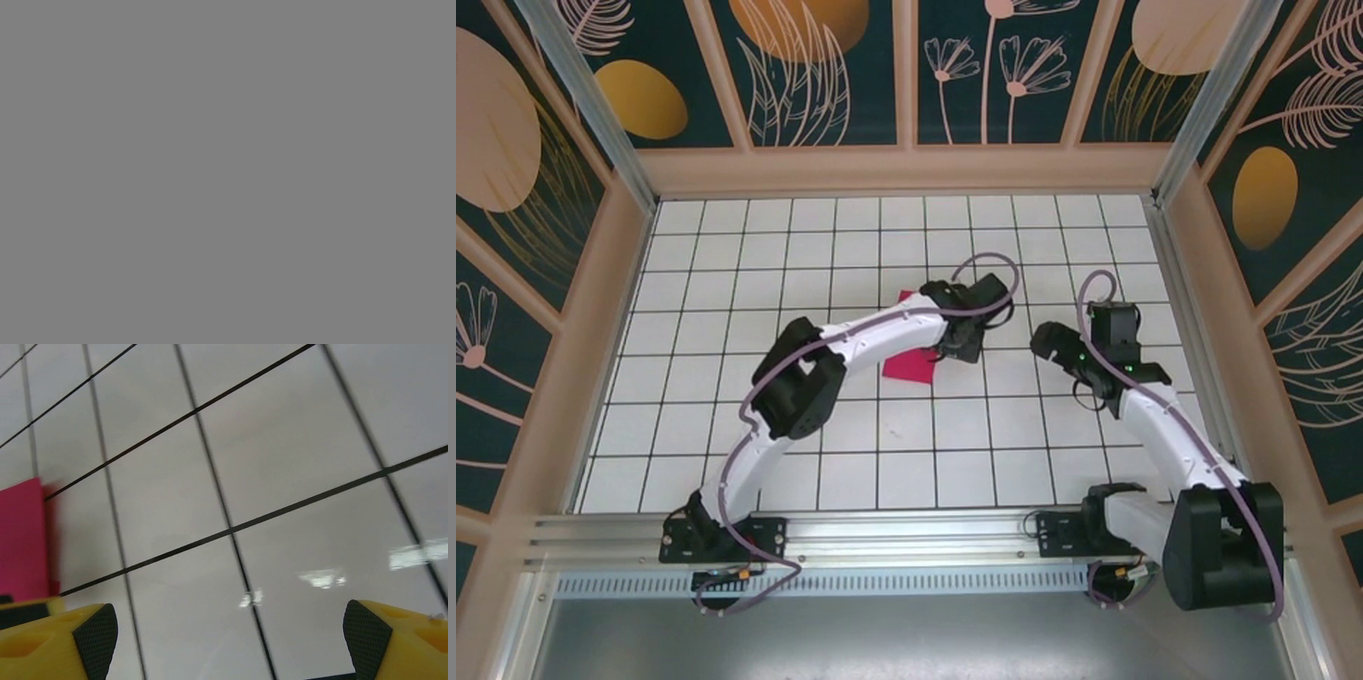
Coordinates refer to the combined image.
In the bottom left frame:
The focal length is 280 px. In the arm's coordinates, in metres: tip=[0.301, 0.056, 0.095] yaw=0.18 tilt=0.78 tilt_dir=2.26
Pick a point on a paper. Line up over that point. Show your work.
Paper: at (21, 541)
Where the gripper would land: (290, 595)
Gap right in the image ≈ -0.270 m
Gap up in the image ≈ 0.049 m
Image right, in the arm's axes = (cos(yaw), sin(yaw)) = (cos(0.18), sin(0.18)) = (0.984, 0.179)
Image up, in the arm's axes = (-sin(yaw), cos(yaw)) = (-0.179, 0.984)
Move = gap right × image right + gap up × image up = -0.270 × (0.984, 0.179) + 0.049 × (-0.179, 0.984) = (-0.274, 0.000) m
New position = tip + move = (0.301, 0.056) + (-0.274, 0.000) = (0.027, 0.056) m
Distance to move = √((-0.274)² + 0.000²) = 0.274 m
Lined up to begin with (within 0.02 m)? 0.274 ≥ 0.02, so no
